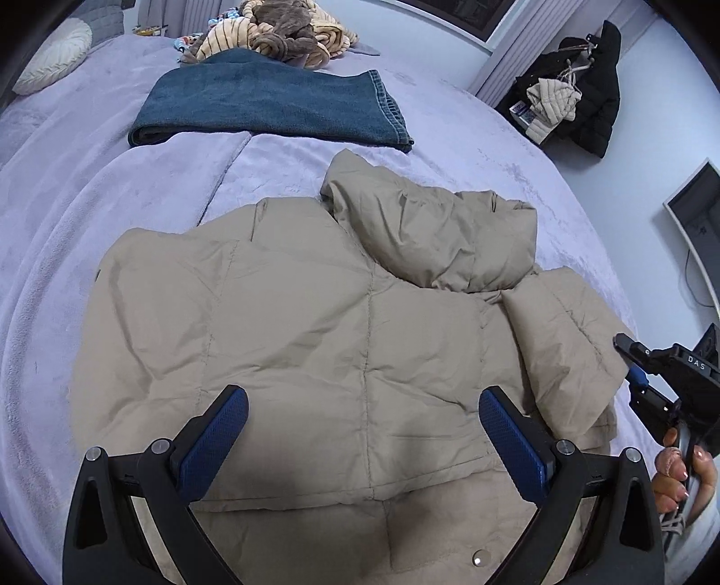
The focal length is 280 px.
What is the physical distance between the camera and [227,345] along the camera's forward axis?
0.145m

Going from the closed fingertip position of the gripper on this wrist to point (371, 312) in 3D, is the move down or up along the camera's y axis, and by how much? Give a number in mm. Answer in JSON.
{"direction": "up", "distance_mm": 31}

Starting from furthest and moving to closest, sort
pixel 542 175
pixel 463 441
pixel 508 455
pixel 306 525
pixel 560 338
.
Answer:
pixel 542 175 → pixel 560 338 → pixel 463 441 → pixel 306 525 → pixel 508 455

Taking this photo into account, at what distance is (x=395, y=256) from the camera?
0.727 ft

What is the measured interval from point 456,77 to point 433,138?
1338 millimetres

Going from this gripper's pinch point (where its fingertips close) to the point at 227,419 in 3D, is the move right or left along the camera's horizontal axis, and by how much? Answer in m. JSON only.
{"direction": "left", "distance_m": 0.049}

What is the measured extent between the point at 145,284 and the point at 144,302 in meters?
0.013

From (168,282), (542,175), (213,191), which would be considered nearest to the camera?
(168,282)

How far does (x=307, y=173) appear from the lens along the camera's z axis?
0.288m

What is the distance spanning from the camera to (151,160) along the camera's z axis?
21.1 centimetres

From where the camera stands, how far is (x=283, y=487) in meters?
0.121

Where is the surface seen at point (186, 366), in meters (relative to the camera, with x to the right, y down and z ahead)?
(-0.097, 0.033, 0.130)

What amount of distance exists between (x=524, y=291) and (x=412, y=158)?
0.917ft

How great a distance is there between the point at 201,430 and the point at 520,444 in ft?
0.336

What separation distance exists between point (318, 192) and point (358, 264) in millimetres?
123

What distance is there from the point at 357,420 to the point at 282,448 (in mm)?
47

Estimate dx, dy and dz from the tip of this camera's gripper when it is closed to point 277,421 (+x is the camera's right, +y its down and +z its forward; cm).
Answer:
(-4.5, 2.7, 0.7)

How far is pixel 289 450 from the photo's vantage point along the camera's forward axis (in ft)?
0.432

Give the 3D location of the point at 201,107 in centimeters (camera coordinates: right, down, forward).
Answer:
(-21.9, -27.3, 25.9)

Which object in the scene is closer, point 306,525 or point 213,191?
point 306,525

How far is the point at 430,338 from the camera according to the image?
189 millimetres

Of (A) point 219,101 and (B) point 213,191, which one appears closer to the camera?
(B) point 213,191

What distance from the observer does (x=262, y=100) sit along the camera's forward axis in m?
0.306

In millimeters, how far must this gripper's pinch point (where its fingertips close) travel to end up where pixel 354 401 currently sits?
36

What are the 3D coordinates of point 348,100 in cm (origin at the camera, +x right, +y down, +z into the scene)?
(-2.2, -34.6, 37.2)

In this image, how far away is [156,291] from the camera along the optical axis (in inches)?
5.34

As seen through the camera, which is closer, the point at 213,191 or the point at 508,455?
the point at 508,455
